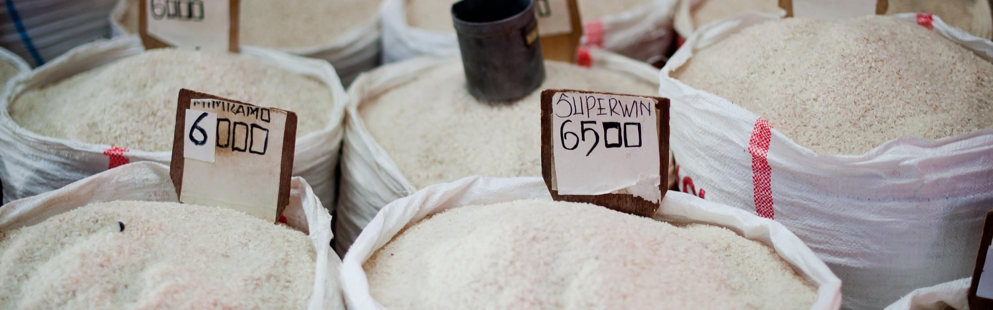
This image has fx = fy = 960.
**Question:** Less than 170 centimetres from the camera: is that where the pile of white rice @ x=153, y=97 is?
**Answer:** Yes.

**Question:** Is the sack of white rice @ x=448, y=128 in excess of 400 centimetres from the lens?
**Answer:** No.

**Question:** The white woven sack @ x=379, y=166 is how far from the camera? Reply in plain English.
**Answer:** The photo places the white woven sack @ x=379, y=166 at a depth of 130.5 centimetres.

**Question:** distance camera the surface at x=318, y=9
Reply in plain English.
**Answer:** The depth of the surface at x=318, y=9 is 185.2 centimetres.

**Question:** Tell me the distance between the pile of white rice @ x=153, y=97 and the sack of white rice @ x=448, y=128. Reply in plain English.
**Answer:** The actual distance between the pile of white rice @ x=153, y=97 and the sack of white rice @ x=448, y=128 is close to 41.8 centimetres.

**Question:** Give me the range from the camera to the handwritten price sign @ x=605, y=148. Reply in plain English.
**Answer:** The scene depth at the handwritten price sign @ x=605, y=148 is 110.2 centimetres.

